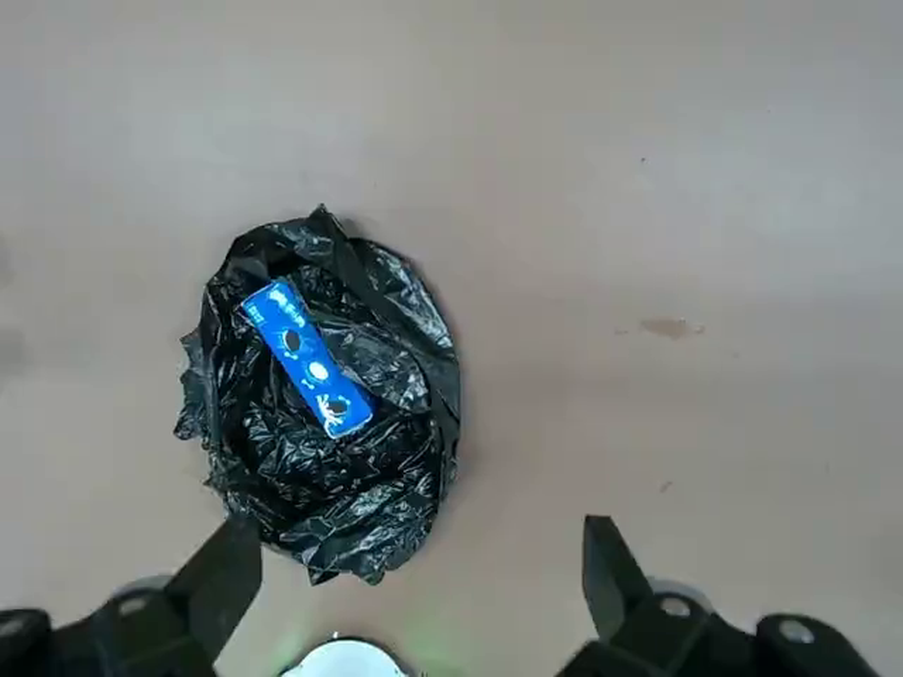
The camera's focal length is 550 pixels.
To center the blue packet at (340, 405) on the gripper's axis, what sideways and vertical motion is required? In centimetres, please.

12 to the left, then 7 down

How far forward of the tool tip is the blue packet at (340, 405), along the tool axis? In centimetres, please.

42

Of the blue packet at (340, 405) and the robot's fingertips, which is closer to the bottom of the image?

the robot's fingertips

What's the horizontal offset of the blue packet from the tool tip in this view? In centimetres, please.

12 to the left

